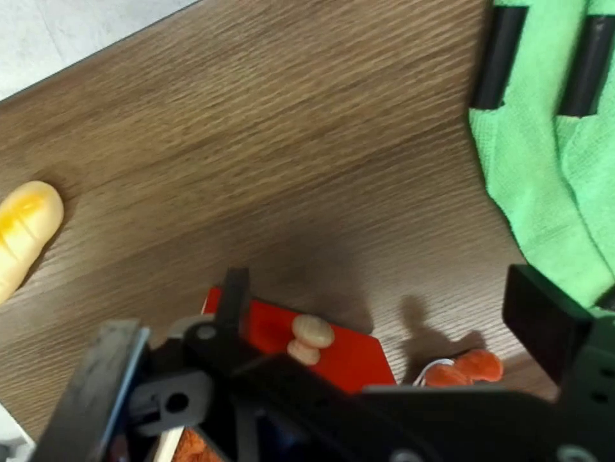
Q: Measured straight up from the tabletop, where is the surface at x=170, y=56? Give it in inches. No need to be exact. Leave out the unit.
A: 0
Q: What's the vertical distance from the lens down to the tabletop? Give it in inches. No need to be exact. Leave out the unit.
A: 10
